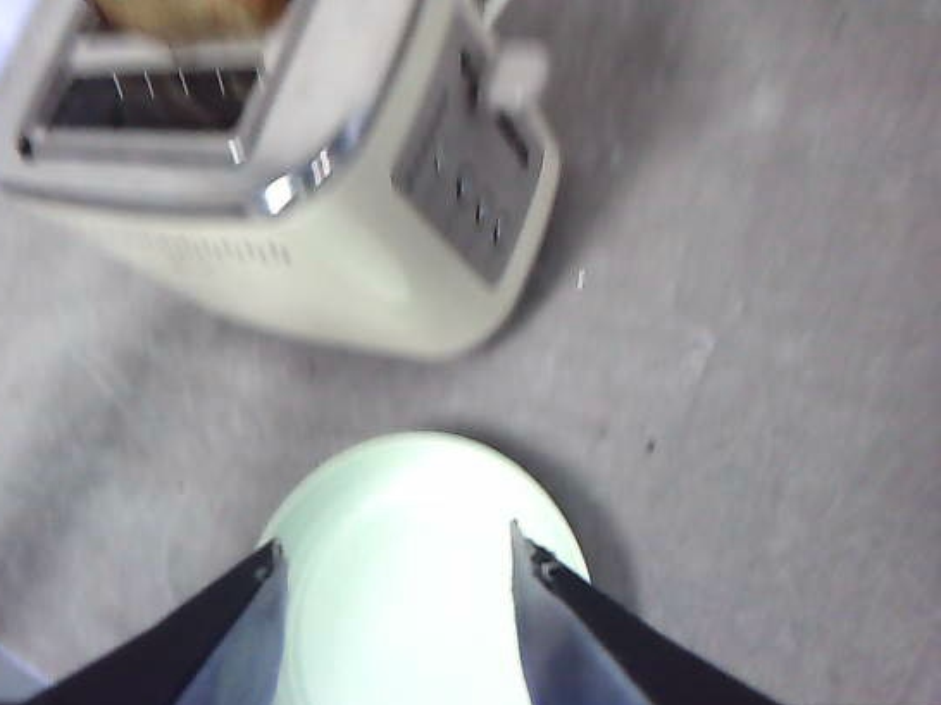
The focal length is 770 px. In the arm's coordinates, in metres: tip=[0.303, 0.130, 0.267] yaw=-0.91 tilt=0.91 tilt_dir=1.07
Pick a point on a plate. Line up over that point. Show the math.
Plate: at (402, 654)
Spot straight below the gripper: (664, 691)
Error right in the picture ≈ -0.127 m
Error up in the picture ≈ 0.022 m
Picture right, in the arm's axes = (cos(yaw), sin(yaw)) = (cos(-0.91), sin(-0.91)) = (0.614, -0.790)
Picture up, in the arm's axes = (-sin(yaw), cos(yaw)) = (0.790, 0.614)
Move = error right × picture right + error up × picture up = -0.127 × (0.614, -0.790) + 0.022 × (0.790, 0.614) = (-0.061, 0.114) m
Goal = tip + move = (0.303, 0.130) + (-0.061, 0.114) = (0.242, 0.244) m
Distance to move = √((-0.061)² + 0.114²) = 0.129 m
Lined up before moving (within 0.02 m)? 0.129 ≥ 0.02, so no
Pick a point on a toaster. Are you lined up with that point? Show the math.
Toaster: at (338, 178)
Spot straight below the gripper: (664, 691)
Error right in the picture ≈ -0.064 m
Error up in the picture ≈ 0.167 m
Picture right, in the arm's axes = (cos(yaw), sin(yaw)) = (cos(-0.91), sin(-0.91)) = (0.614, -0.790)
Picture up, in the arm's axes = (-sin(yaw), cos(yaw)) = (0.790, 0.614)
Move = error right × picture right + error up × picture up = -0.064 × (0.614, -0.790) + 0.167 × (0.790, 0.614) = (0.093, 0.153) m
Goal = tip + move = (0.303, 0.130) + (0.093, 0.153) = (0.396, 0.283) m
Distance to move = √(0.093² + 0.153²) = 0.179 m
Lined up (within 0.02 m)? 0.179 ≥ 0.02, so no
